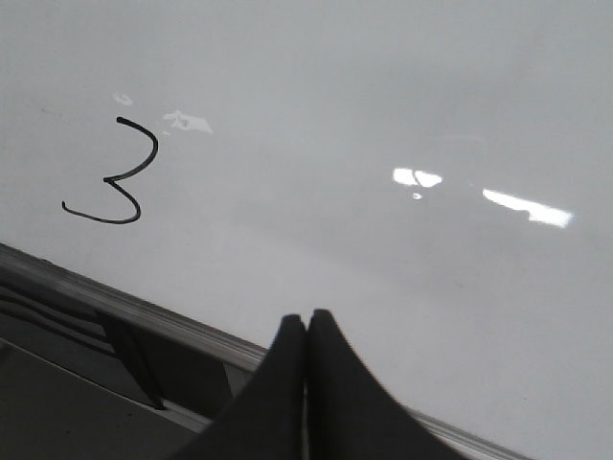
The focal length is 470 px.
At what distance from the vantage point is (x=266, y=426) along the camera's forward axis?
2.73 inches

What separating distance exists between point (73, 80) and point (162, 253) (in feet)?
0.45

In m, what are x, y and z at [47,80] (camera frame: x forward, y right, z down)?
(0.337, -0.187, -0.100)

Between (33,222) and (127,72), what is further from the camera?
(33,222)

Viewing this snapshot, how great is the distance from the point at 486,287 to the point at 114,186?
10.14 inches

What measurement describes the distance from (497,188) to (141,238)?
24.0 cm

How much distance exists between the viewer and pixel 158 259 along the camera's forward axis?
1.107 ft

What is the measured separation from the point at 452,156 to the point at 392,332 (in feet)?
0.37

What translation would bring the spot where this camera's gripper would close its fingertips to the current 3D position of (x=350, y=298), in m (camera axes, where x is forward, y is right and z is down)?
(0.181, 0.024, 0.018)

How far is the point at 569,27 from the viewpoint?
0.763ft

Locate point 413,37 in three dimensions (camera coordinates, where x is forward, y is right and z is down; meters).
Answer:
(0.256, 0.056, -0.099)

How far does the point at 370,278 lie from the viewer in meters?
0.29

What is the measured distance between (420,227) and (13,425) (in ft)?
3.82

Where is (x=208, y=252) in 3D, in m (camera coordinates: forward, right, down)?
(0.324, -0.071, 0.022)

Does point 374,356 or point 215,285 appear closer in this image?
point 374,356

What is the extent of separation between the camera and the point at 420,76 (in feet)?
0.85

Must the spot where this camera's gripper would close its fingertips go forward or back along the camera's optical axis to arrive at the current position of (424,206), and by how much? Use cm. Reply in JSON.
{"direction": "forward", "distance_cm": 15.5}

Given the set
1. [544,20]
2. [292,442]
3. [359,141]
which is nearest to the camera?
[292,442]

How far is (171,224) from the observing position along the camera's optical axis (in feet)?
1.08

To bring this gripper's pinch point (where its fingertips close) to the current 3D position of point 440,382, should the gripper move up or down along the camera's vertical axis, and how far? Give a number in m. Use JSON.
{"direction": "down", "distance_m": 0.068}

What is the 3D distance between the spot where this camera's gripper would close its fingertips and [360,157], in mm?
177

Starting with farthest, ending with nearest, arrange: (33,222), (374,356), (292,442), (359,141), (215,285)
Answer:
1. (33,222)
2. (215,285)
3. (374,356)
4. (359,141)
5. (292,442)

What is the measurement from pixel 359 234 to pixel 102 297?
20.4 cm

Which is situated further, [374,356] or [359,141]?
[374,356]

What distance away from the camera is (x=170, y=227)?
1.079 ft

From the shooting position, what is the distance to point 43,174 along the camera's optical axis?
354 mm

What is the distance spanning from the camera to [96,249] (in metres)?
0.35
